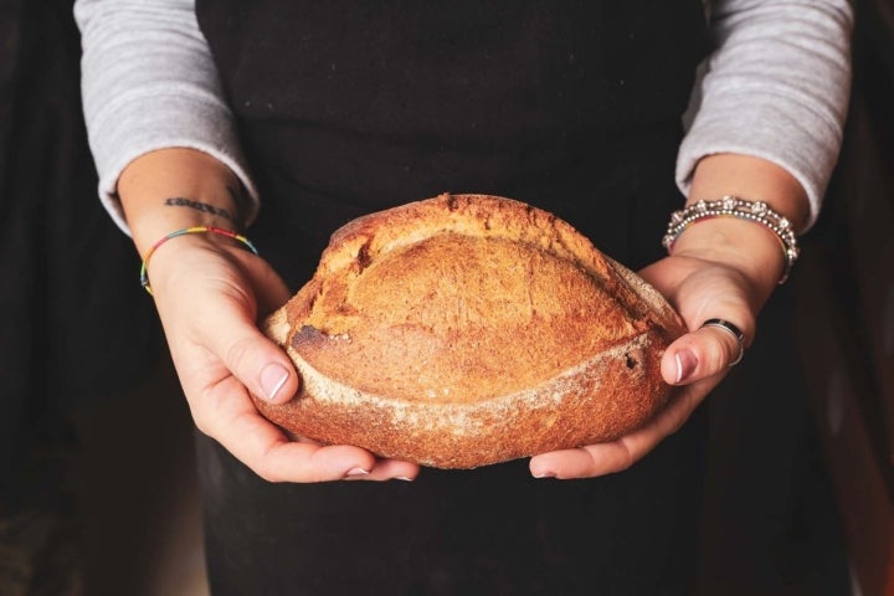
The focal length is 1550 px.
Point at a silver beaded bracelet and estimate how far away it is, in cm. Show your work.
Location: (743, 214)
Edges: (671, 214), (794, 234)
Span in the image = sqrt((794 - 671)^2 + (234 - 214)^2) = 125 px
True span ≈ 6.3 cm
Distance from the camera = focal length * true span / span in the image = 1550 * 6.3 / 125 = 78.1 cm
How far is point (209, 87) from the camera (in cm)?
82.8
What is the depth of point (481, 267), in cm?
68.2
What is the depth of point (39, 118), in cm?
95.4
